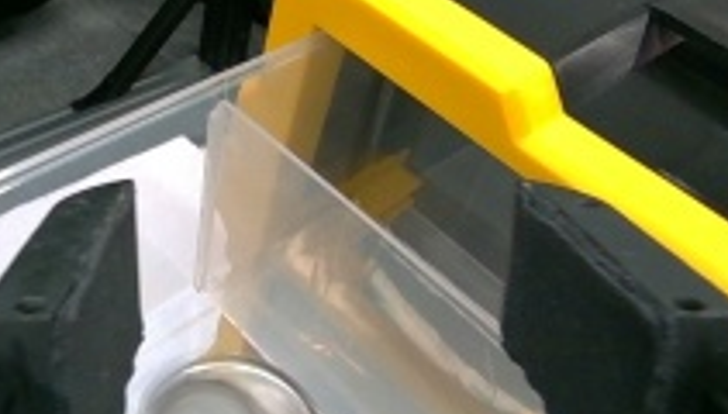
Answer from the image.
(1) What's the camera depth reading for the surface at column 136, row 143 (inches)? A rough figure will do. Say it as you would aloud.
Solution: six inches
(2) How much depth separates the surface at column 567, row 388 from the surface at column 236, row 408 (inches)? A rough figure will do. Say it as you would aloud.
Solution: four inches
(3) How far does the surface at column 567, row 388 sit from the surface at column 698, row 22 (inches)? A rough figure will do. Say it as you would aloud.
Solution: five inches
(4) From this vantage point, how far off is the surface at column 18, row 343 (inches)? A rough figure will do. Say it as you would aloud.
Solution: three inches
(5) What's the range from the camera to the surface at column 698, row 22 (inches)? A rough figure will do. Say it as you would aloud.
Solution: eight inches
(6) Quick one: depth of the surface at column 702, row 8 (inches)? A rough figure will do. Say it as you would aloud.
Solution: eight inches
